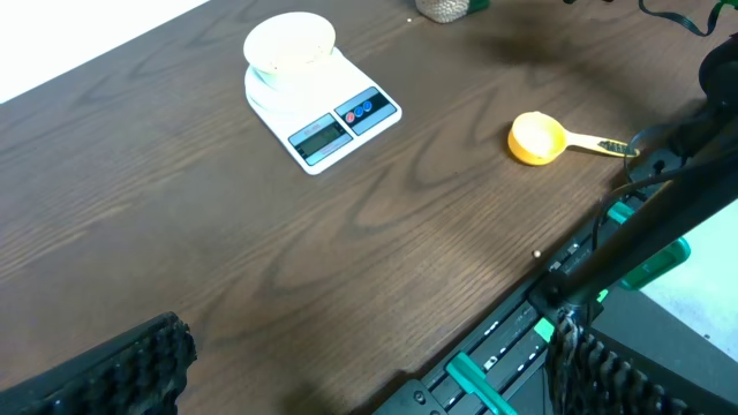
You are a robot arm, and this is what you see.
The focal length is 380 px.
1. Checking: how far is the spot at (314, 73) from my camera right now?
From the lens, the spot at (314, 73) is about 18.7 inches away.
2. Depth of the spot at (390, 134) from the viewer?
Relative to the camera, the spot at (390, 134) sits at a depth of 19.6 inches.
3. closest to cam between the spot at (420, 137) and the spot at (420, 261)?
Measured from the camera, the closer of the spot at (420, 137) and the spot at (420, 261) is the spot at (420, 261).
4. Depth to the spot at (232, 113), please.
The photo places the spot at (232, 113) at a depth of 21.4 inches.
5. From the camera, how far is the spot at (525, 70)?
The spot at (525, 70) is at a depth of 21.0 inches.
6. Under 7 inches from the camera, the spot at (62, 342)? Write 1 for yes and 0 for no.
0
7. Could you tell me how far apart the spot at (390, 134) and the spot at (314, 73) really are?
Between the spot at (390, 134) and the spot at (314, 73), the distance is 4.9 inches.
